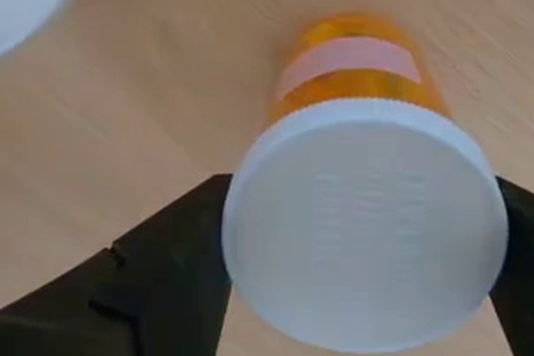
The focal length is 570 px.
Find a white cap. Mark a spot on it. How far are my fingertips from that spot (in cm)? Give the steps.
Where the fingertips would meet: at (363, 195), depth ≈ 10.9 cm
White cap: at (365, 234), depth ≈ 8.6 cm
Ahead = object depth - fingertip depth = 8.6 - 10.9 = -2.3 cm
Right of the fingertips ≈ -0.2 cm
Down from the fingertips ≈ 0.2 cm
Straight-line distance = √(ahead² + right² + down²) = √((-2.3)² + (-0.2)² + 0.2²) = 2.3 cm
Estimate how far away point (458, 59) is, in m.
0.158
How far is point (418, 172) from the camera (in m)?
0.083
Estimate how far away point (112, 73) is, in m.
0.154
